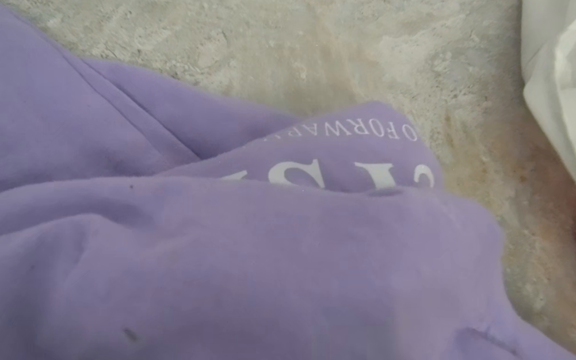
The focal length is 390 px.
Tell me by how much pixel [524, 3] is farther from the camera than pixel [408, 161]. 13.7cm
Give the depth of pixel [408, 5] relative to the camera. 26.0cm
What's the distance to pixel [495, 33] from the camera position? 27.8cm
